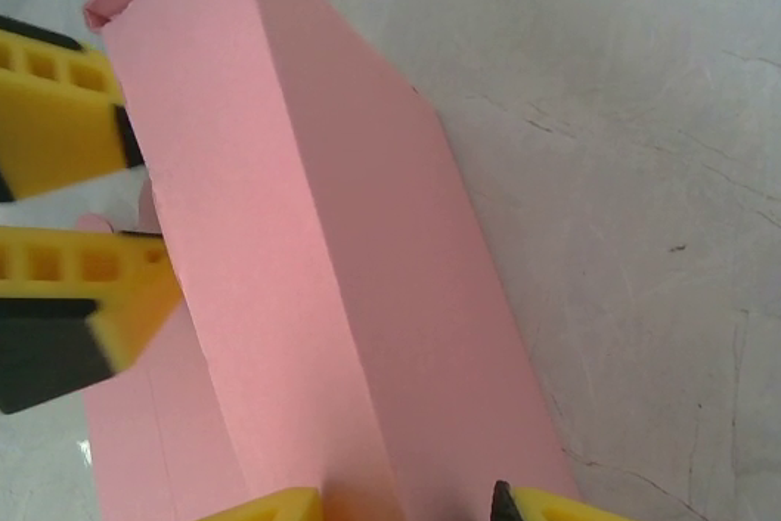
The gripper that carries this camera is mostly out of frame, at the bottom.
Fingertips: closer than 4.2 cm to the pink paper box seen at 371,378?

yes

